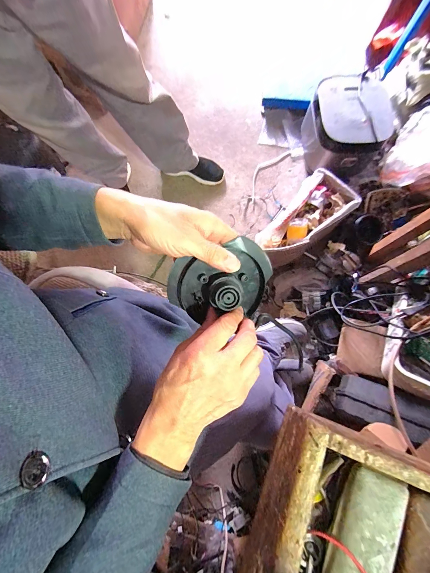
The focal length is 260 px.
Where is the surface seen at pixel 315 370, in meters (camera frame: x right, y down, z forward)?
(0.351, 0.295, 0.909)

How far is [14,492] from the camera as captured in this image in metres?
0.167

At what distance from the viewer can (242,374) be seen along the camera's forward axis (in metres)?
0.265

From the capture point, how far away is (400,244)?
32.46 inches

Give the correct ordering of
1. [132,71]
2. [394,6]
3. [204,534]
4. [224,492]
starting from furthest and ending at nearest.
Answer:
1. [394,6]
2. [224,492]
3. [204,534]
4. [132,71]

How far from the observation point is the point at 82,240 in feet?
0.986

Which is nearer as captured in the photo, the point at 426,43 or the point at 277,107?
the point at 426,43

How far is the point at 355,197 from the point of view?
89.3 centimetres

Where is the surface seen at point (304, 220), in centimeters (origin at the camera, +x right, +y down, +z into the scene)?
(29.9, -22.1, 87.2)

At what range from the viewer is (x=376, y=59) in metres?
1.153

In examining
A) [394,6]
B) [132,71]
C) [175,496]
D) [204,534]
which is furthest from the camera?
[394,6]

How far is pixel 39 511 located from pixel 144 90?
84.9 centimetres

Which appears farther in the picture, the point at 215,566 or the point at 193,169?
the point at 193,169

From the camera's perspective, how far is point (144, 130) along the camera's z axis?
2.819 ft

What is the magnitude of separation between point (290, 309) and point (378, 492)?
2.314ft

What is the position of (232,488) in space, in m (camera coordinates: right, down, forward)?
(0.055, 0.647, 0.829)

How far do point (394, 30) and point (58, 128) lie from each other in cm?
138.1

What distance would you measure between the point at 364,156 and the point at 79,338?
1.081 metres

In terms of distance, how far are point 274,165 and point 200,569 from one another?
1.383 meters

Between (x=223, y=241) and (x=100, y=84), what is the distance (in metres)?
0.607

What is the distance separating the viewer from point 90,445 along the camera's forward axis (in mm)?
221

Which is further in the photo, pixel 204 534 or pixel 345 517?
pixel 204 534

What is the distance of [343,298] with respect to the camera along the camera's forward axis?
878 mm
